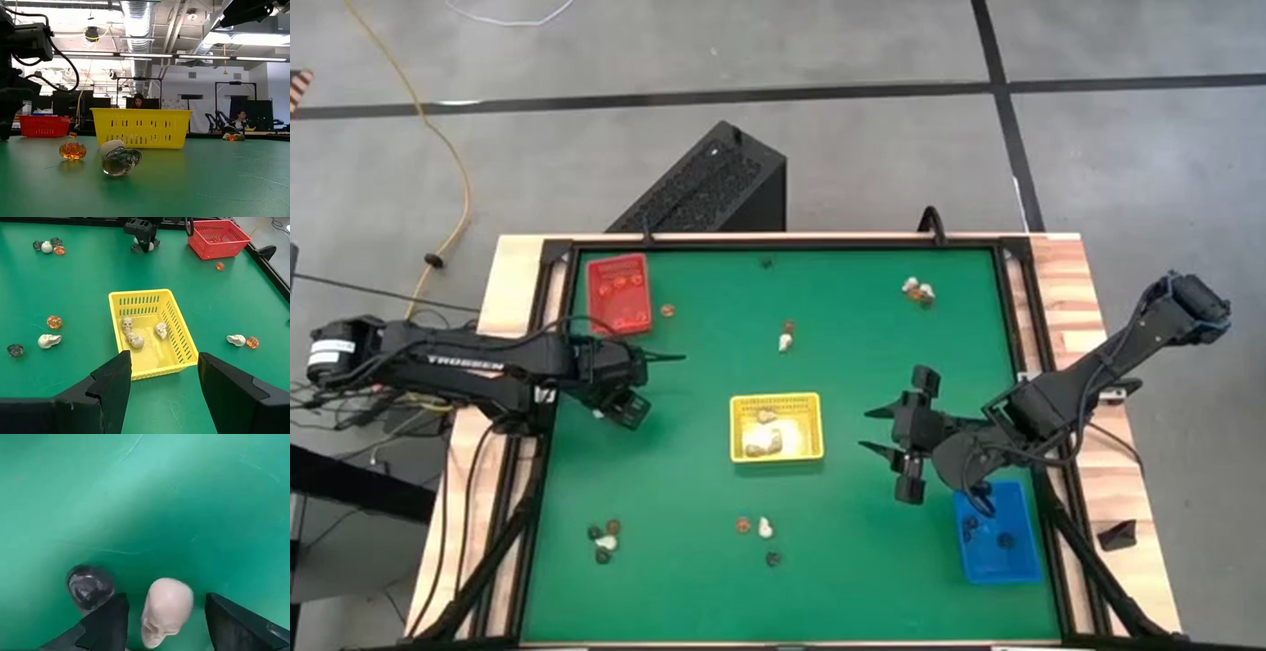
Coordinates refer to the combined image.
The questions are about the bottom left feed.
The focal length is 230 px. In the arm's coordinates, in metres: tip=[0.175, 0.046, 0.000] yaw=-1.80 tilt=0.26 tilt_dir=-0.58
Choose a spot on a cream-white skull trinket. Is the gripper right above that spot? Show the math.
Cream-white skull trinket: at (167, 610)
Going straight down, the gripper lands at: (166, 604)
Error right in the picture ≈ -0.002 m
Error up in the picture ≈ 0.001 m
Picture right, in the arm's axes = (cos(yaw), sin(yaw)) = (cos(-1.80), sin(-1.80)) = (-0.227, -0.974)
Picture up, in the arm's axes = (-sin(yaw), cos(yaw)) = (0.974, -0.227)
Move = error right × picture right + error up × picture up = -0.002 × (-0.227, -0.974) + 0.001 × (0.974, -0.227) = (0.001, 0.002) m
Goal = tip + move = (0.175, 0.046) + (0.001, 0.002) = (0.176, 0.048) m
Distance to move = √(0.001² + 0.002²) = 0.002 m
Lined up (within 0.02 m)? 0.002 < 0.02, so yes
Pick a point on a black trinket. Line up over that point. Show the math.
Black trinket: at (88, 585)
Going straight down, the gripper lands at: (166, 604)
Error right in the picture ≈ -0.035 m
Error up in the picture ≈ 0.011 m
Picture right, in the arm's axes = (cos(yaw), sin(yaw)) = (cos(-1.80), sin(-1.80)) = (-0.227, -0.974)
Picture up, in the arm's axes = (-sin(yaw), cos(yaw)) = (0.974, -0.227)
Move = error right × picture right + error up × picture up = -0.035 × (-0.227, -0.974) + 0.011 × (0.974, -0.227) = (0.019, 0.032) m
Goal = tip + move = (0.175, 0.046) + (0.019, 0.032) = (0.194, 0.078) m
Distance to move = √(0.019² + 0.032²) = 0.037 m
Lined up before the move (within 0.02 m)? 0.037 ≥ 0.02, so no
